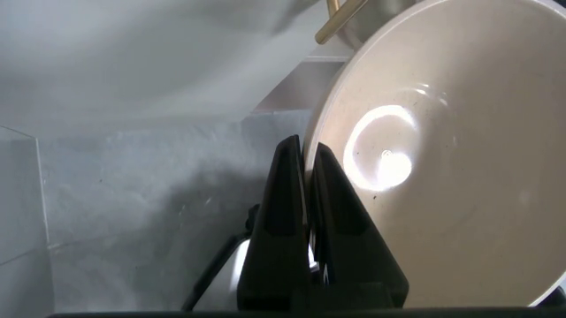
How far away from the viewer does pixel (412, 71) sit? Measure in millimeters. 158 mm.
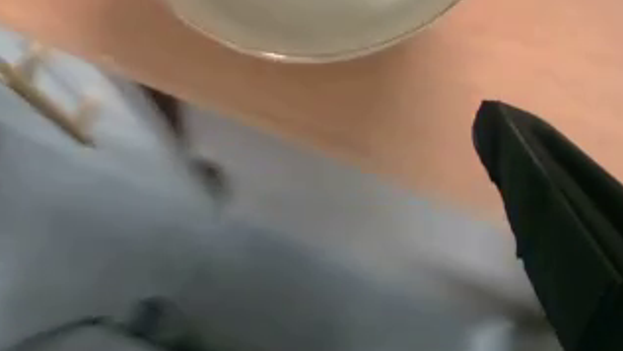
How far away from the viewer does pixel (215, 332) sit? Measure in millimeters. 986 mm.
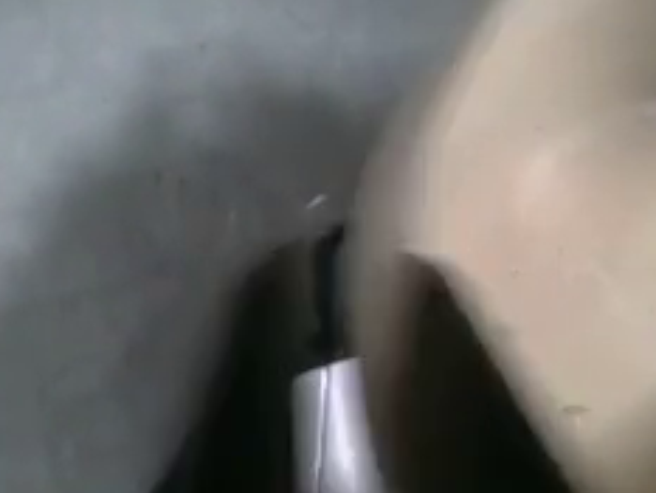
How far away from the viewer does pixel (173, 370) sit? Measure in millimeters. 643 mm.
